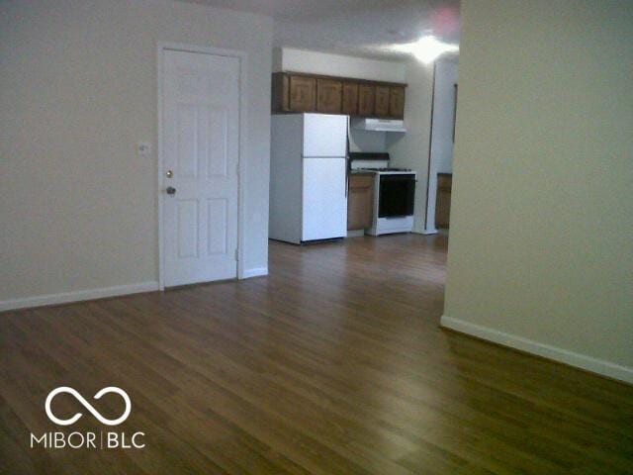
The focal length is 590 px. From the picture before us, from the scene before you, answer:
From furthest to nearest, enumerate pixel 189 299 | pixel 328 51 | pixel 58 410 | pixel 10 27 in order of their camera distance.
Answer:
pixel 328 51 → pixel 189 299 → pixel 10 27 → pixel 58 410

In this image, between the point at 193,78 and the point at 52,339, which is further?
the point at 193,78

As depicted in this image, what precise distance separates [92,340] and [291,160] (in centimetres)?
427

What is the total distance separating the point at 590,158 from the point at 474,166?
826mm

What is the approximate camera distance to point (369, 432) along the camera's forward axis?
2.81 meters

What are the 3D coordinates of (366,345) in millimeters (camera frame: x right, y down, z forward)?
(342, 741, 4055)

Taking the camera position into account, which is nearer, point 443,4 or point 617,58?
point 617,58

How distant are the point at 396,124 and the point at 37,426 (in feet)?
23.6

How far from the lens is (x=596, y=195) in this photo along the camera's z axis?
3570 millimetres

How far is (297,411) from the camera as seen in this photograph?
9.93 feet

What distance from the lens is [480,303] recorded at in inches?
167

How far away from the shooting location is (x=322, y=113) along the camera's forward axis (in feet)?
26.5

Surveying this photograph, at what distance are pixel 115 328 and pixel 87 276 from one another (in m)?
0.84

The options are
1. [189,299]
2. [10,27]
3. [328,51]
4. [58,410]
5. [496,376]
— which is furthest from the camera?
[328,51]

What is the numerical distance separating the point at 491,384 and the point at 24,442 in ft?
8.00

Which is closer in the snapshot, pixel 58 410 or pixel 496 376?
pixel 58 410

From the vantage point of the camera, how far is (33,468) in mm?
2455

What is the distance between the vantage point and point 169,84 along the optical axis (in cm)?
514

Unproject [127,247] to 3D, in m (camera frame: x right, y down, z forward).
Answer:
(-1.62, 0.09, 5.08)

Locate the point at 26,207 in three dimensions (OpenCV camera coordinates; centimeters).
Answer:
(-221, -23, 450)

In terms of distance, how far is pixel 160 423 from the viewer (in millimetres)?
2861

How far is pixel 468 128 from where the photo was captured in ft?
13.8

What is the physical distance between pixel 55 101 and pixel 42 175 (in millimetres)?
577
